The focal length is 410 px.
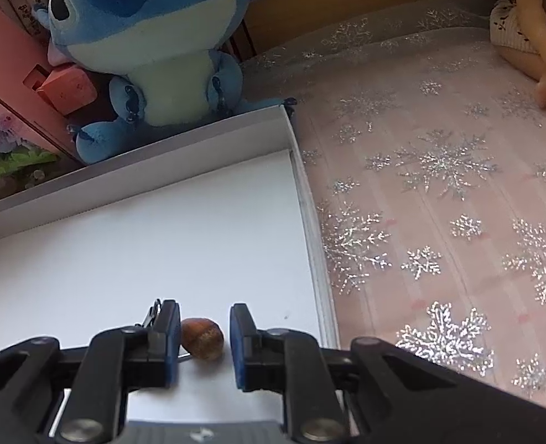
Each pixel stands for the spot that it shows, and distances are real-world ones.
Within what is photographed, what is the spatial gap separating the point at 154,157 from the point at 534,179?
232 mm

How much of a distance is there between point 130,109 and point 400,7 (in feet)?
0.800

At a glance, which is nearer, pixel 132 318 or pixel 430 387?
pixel 430 387

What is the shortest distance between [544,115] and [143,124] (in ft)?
0.890

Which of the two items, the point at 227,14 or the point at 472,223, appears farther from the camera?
the point at 227,14

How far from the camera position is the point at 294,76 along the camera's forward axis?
1.064 ft

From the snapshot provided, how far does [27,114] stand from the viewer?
0.259m

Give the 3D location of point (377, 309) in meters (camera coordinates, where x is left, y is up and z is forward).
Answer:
(-0.046, -0.037, 0.172)

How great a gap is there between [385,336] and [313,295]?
39 millimetres

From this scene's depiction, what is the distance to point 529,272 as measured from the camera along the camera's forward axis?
159 mm

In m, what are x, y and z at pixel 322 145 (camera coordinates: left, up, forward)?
(-0.033, 0.049, 0.261)

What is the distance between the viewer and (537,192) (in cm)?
18.6

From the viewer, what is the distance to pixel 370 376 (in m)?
0.078

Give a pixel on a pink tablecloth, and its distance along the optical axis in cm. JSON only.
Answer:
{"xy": [485, 220], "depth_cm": 18.5}

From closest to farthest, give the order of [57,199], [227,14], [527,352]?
[527,352] < [227,14] < [57,199]

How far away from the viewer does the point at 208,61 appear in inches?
10.15

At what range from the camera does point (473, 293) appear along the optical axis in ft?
0.535

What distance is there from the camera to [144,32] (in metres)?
0.223
